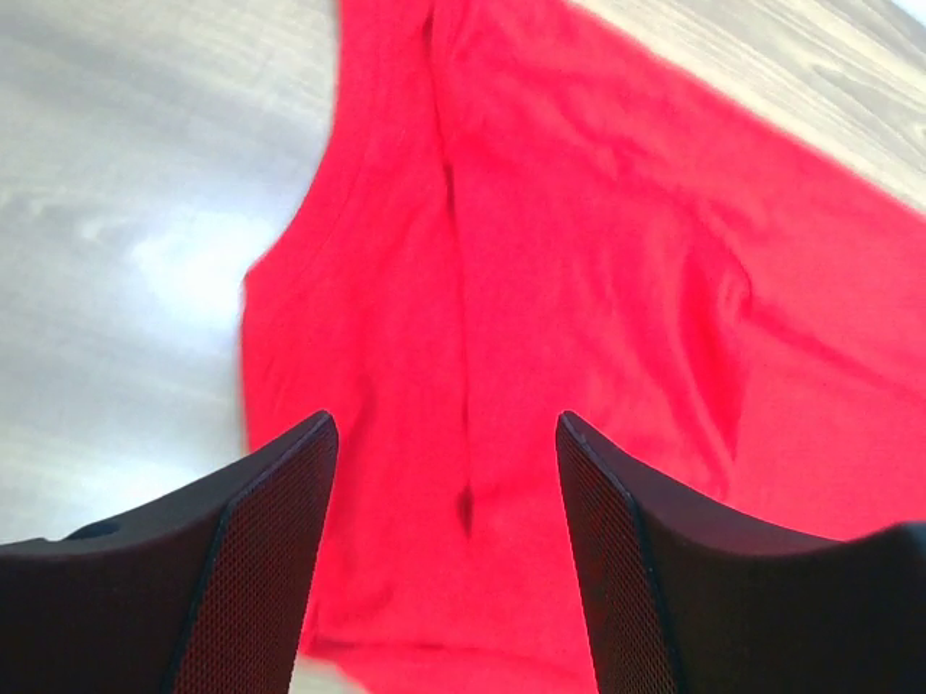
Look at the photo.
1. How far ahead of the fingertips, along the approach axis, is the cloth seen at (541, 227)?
16 cm.
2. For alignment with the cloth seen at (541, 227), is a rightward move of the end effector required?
yes
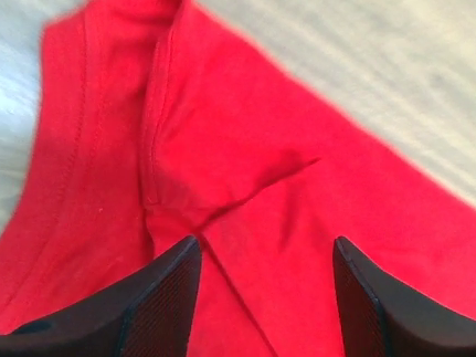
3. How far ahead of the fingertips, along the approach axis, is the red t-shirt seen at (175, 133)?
8 cm.
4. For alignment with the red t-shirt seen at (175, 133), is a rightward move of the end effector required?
no
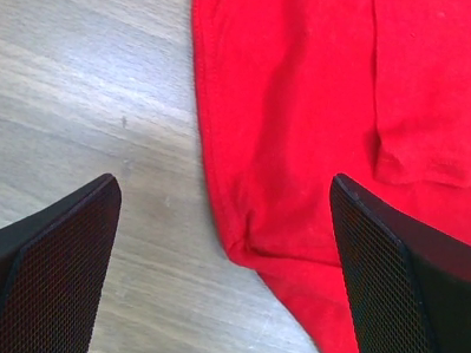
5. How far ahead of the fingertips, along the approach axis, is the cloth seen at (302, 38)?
12 cm.
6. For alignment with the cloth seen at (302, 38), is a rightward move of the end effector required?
yes
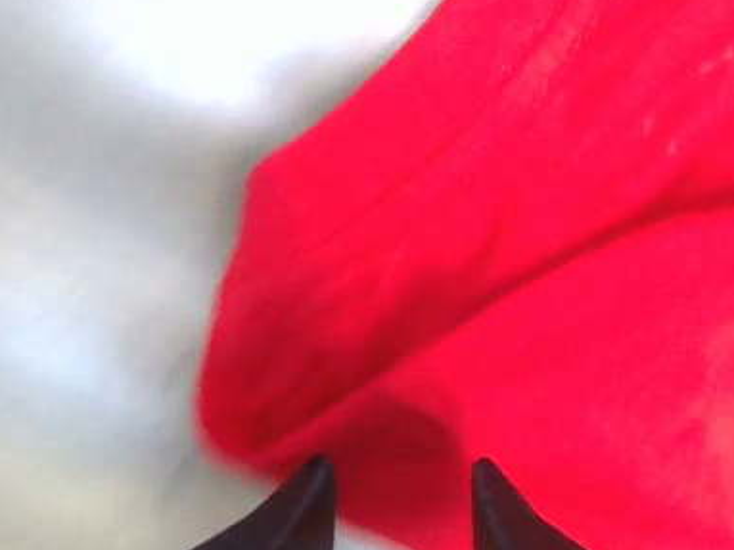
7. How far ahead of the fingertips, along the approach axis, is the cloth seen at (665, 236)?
3 cm.
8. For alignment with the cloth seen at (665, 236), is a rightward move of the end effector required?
yes
